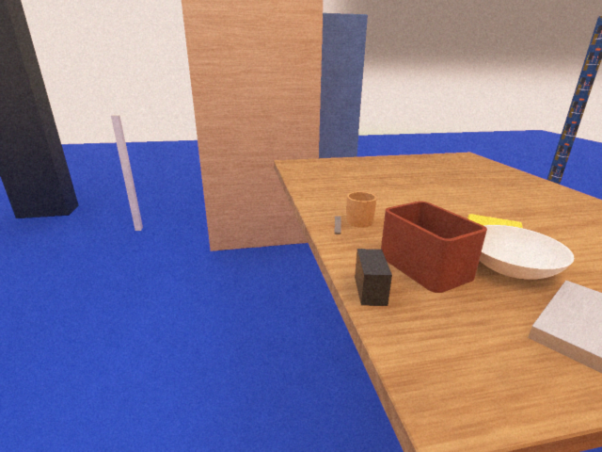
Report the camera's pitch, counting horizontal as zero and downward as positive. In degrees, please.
~25°
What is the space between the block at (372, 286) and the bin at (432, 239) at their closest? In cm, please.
~4 cm
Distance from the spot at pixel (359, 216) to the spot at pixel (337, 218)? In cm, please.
~6 cm
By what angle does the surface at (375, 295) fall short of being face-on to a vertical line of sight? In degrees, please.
~90°
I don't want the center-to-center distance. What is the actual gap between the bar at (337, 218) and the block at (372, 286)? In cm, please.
~15 cm
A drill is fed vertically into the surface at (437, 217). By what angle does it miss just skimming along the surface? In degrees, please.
~0°
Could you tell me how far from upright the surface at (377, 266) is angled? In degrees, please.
~90°
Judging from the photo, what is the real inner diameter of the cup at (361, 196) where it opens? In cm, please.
~5 cm
